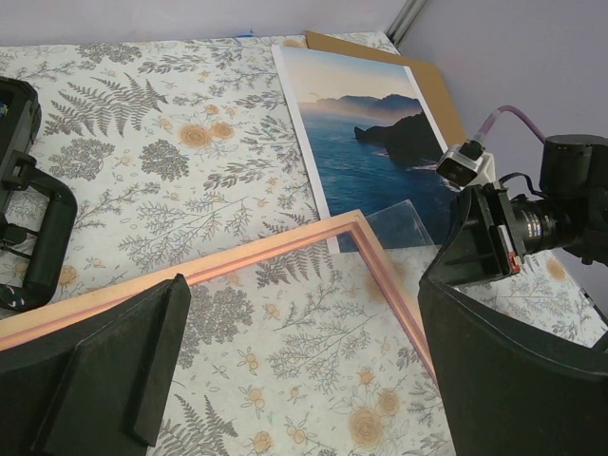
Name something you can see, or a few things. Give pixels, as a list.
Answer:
- clear pane (403, 223)

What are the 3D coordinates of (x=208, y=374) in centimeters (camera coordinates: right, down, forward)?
(-9.5, 14.6, 40.4)

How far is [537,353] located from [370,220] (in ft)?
1.660

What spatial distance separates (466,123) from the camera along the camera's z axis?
2.759ft

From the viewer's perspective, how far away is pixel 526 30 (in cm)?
70.3

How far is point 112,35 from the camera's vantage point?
56.6 cm

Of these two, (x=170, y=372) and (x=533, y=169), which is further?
(x=533, y=169)

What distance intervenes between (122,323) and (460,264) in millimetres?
375

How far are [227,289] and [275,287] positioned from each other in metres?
0.056

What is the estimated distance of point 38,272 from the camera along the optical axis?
37.1cm

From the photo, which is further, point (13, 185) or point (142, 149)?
point (142, 149)

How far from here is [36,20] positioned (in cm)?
49.9

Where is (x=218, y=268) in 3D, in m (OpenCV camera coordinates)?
(-0.094, 0.044, 0.447)

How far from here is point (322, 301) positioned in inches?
19.35

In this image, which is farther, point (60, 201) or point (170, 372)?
point (60, 201)

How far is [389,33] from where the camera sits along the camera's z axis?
2.939 feet

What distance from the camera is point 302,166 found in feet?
1.924

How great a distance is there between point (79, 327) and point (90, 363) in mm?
15
